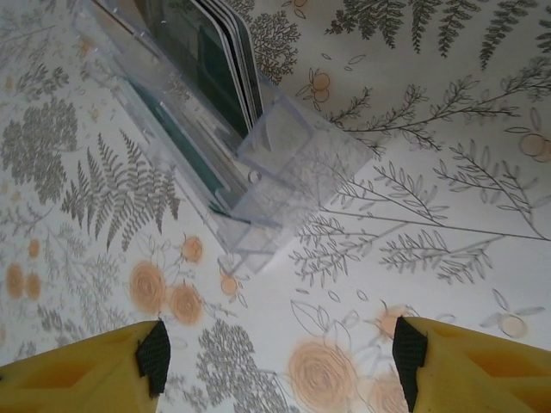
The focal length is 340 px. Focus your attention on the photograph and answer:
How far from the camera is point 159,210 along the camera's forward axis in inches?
9.89

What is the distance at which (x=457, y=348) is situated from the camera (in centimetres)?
7.1

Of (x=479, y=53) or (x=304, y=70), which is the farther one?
(x=304, y=70)

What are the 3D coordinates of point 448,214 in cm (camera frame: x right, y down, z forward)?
(7.9, 0.4, 15.5)

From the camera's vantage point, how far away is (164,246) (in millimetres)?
248

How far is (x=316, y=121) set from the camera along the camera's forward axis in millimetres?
188

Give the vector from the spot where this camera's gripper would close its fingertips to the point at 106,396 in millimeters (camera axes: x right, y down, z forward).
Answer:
(-33, -1, -32)

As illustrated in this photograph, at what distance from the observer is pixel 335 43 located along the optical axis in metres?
0.184

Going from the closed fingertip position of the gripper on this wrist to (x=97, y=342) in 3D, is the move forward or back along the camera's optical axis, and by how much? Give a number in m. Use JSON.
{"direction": "back", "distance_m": 0.017}

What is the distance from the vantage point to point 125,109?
27.3 centimetres

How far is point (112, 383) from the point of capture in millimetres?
64

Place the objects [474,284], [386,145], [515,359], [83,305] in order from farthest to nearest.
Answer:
[83,305]
[386,145]
[474,284]
[515,359]

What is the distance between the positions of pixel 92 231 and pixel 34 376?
25.8cm

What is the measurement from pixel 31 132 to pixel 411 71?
14.77 inches

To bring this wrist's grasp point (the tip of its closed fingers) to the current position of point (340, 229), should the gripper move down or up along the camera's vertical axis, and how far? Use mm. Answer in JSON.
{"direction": "up", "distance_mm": 23}

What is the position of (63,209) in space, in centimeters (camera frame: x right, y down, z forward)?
(-20.5, 0.3, 31.8)

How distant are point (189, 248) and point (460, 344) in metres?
0.192

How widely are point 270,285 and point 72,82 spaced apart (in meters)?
0.274

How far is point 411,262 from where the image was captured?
0.163 metres

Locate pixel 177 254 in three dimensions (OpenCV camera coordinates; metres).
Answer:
(-0.072, 0.034, 0.241)

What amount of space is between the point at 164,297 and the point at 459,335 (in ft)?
0.708

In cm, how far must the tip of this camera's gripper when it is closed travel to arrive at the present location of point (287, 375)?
12.1

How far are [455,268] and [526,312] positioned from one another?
31 millimetres

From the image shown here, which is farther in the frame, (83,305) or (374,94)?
(83,305)

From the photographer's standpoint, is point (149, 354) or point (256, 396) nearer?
point (149, 354)

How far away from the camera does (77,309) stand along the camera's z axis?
304 mm

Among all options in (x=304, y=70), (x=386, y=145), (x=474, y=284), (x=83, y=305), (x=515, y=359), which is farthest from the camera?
(x=83, y=305)
